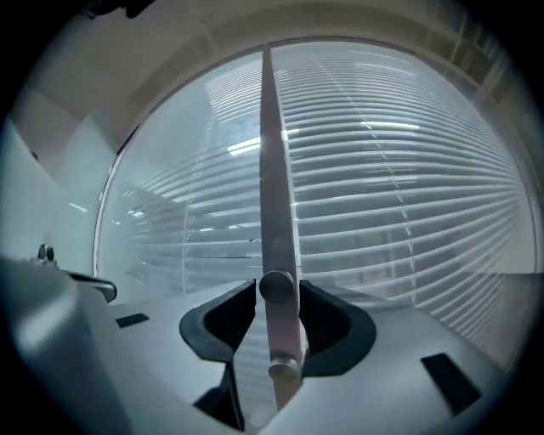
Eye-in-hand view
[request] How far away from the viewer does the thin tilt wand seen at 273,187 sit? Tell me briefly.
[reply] About 5.3 inches from the camera.
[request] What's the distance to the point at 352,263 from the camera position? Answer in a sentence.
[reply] The depth is 4.4 inches.
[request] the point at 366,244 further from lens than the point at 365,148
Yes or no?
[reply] No
